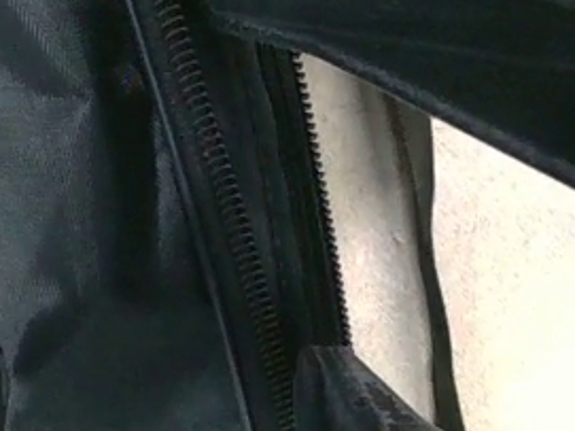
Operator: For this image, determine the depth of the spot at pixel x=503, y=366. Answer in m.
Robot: ~0.199 meters
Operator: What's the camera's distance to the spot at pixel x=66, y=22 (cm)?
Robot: ~13.9 centimeters
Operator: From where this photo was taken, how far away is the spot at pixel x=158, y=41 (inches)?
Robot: ~5.5 inches
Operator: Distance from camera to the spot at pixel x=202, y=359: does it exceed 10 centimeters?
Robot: yes
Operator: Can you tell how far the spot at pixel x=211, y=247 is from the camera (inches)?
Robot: ~6.0 inches
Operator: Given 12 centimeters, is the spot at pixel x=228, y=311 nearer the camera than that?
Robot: no
